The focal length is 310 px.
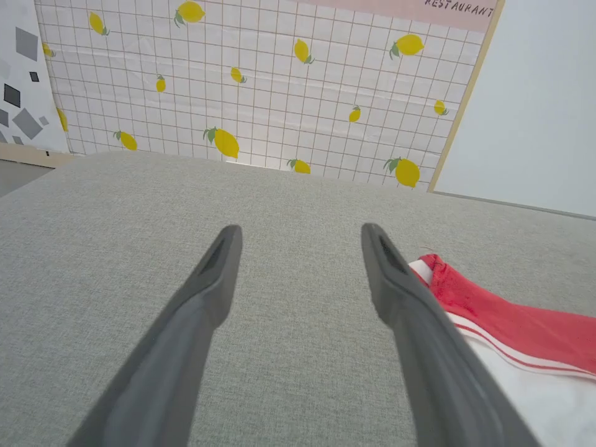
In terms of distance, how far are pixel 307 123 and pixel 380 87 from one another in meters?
0.233

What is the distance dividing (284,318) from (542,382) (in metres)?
0.180

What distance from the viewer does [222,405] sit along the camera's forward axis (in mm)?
183

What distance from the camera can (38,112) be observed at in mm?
978

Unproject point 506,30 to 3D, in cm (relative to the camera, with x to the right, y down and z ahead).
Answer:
(63.0, -58.1, 88.0)

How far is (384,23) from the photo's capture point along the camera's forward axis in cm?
76.6

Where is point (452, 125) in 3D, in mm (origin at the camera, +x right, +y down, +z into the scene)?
(455, -292, 888)

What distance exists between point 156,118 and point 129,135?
5.03 inches

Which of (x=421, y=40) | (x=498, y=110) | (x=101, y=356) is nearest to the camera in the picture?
(x=101, y=356)

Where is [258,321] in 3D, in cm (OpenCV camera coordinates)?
(-3.0, 7.4, 22.9)

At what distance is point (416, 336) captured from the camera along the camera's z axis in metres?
0.069

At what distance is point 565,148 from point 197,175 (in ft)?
4.204

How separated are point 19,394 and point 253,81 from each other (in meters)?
0.869

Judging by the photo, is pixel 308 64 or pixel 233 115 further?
pixel 233 115

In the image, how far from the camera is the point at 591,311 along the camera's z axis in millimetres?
283

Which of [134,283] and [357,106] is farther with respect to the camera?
[357,106]

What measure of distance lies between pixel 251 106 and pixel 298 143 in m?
0.184

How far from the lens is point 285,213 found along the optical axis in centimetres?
35.3

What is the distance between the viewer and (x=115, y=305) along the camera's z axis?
225 millimetres

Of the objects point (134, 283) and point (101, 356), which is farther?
point (134, 283)

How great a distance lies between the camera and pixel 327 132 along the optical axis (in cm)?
93.0

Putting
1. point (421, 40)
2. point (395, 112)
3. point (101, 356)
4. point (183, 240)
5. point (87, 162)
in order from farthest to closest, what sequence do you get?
point (395, 112)
point (421, 40)
point (87, 162)
point (183, 240)
point (101, 356)

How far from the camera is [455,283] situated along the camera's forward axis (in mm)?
261
